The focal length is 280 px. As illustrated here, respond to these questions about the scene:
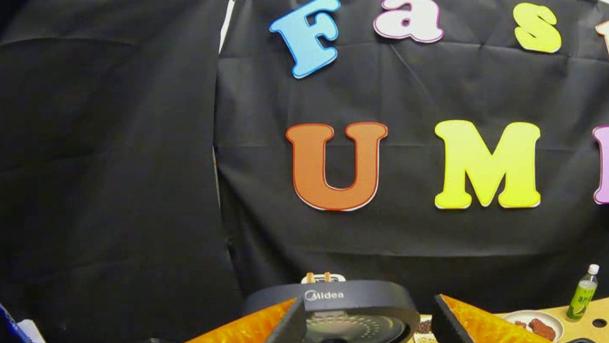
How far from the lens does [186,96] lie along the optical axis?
2.717ft

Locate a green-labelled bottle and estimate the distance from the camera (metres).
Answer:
[584, 292], 0.330 metres

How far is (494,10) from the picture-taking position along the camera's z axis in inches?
23.23

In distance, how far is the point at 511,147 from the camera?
2.000 ft

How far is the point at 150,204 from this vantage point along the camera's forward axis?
730 millimetres

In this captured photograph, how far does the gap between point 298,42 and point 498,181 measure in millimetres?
845

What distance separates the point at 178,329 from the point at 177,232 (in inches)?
14.89

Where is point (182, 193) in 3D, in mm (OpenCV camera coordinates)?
(-403, 71, 823)

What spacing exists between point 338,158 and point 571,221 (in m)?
0.771

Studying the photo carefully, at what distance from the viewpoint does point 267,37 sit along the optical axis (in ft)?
3.047

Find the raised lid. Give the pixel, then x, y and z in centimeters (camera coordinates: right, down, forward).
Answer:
(348,309), at (3.2, 14.2, 21.9)

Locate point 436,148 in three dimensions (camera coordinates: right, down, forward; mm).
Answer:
(376, -79, 718)

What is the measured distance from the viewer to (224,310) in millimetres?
880

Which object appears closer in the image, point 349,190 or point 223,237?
point 349,190

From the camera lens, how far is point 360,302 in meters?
0.221

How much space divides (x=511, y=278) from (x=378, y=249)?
44.6 cm

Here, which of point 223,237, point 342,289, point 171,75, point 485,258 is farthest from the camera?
point 223,237

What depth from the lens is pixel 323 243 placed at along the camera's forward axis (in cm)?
85.3

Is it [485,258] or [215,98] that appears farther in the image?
[215,98]
